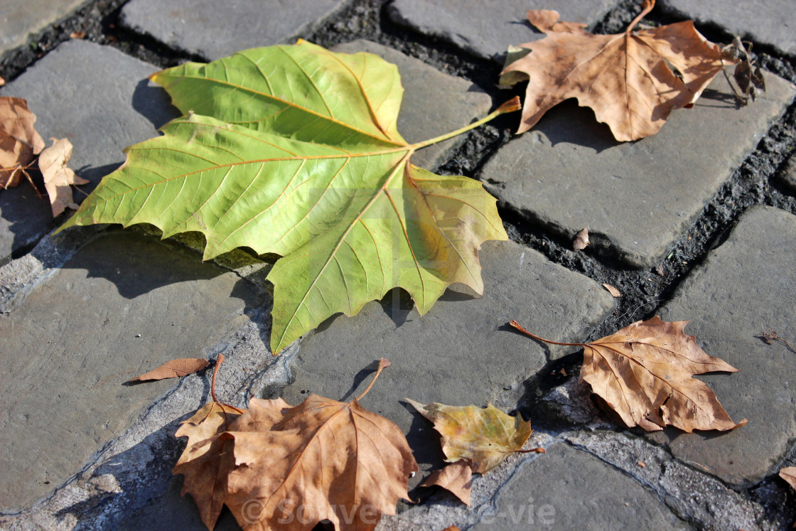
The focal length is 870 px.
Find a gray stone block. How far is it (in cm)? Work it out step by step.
Pixel: (451, 340)
Edge pixels: (282, 395), (607, 292)
Apparent size = sqrt((607 - 282)**2 + (395 - 292)**2) = 341 px
Actual size ~ 14.4 cm
Depth = focal length * actual size / apparent size = 870 * 14.4 / 341 = 36.7 cm
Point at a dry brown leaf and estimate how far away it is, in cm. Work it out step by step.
Pixel: (654, 377)
Edge pixels: (512, 320), (745, 419)
Apparent size = sqrt((745 - 512)**2 + (419 - 320)**2) = 253 px
Actual size ~ 10.0 cm
Depth = focal length * actual size / apparent size = 870 * 10.0 / 253 = 34.4 cm
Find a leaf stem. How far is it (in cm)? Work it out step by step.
Pixel: (473, 125)
Edge pixels: (413, 148), (519, 103)
Apparent size = sqrt((519 - 413)**2 + (148 - 103)**2) = 115 px
Actual size ~ 5.7 cm
Depth = focal length * actual size / apparent size = 870 * 5.7 / 115 = 43.1 cm
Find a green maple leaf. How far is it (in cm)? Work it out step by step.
Pixel: (303, 181)
Edge pixels: (131, 146), (504, 239)
Apparent size = sqrt((504 - 131)**2 + (239 - 146)**2) = 384 px
Actual size ~ 16.8 cm
Depth = focal length * actual size / apparent size = 870 * 16.8 / 384 = 38.1 cm
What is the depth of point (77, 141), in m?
0.444
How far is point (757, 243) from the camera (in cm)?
39.2
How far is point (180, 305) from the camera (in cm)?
38.0
